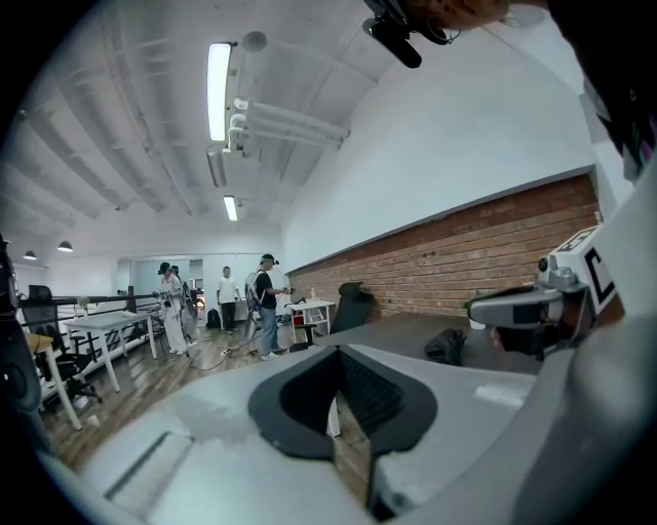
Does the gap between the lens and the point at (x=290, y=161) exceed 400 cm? no
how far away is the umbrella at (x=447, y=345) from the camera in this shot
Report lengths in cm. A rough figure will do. It's about 43 cm away.
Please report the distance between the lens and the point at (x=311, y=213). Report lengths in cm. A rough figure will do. Close to 251 cm.
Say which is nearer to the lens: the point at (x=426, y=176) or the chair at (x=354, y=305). That would be the point at (x=426, y=176).
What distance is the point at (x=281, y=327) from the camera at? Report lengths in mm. Roughly 3420 mm.
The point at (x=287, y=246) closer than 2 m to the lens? no
